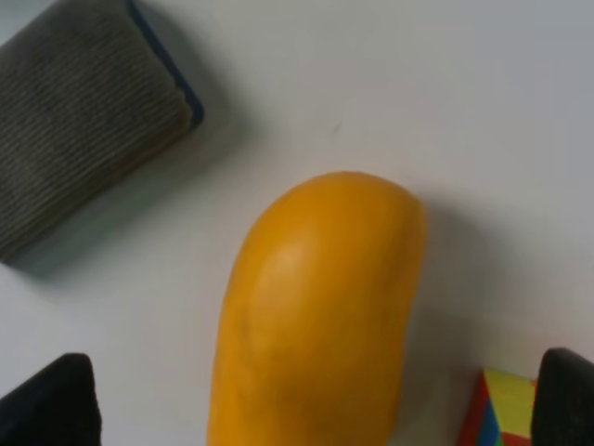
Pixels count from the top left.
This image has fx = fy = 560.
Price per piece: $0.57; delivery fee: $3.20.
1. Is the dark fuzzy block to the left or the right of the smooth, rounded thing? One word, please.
Left
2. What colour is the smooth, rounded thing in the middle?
It is orange.
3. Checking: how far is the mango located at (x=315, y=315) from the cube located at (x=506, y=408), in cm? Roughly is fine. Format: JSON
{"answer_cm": 8}
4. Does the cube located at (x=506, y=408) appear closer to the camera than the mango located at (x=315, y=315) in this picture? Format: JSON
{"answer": false}
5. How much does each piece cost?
Each piece costs $0.57.
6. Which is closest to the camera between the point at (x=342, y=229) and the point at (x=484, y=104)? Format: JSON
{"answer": "point at (x=342, y=229)"}
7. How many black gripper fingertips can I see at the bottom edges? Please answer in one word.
Two
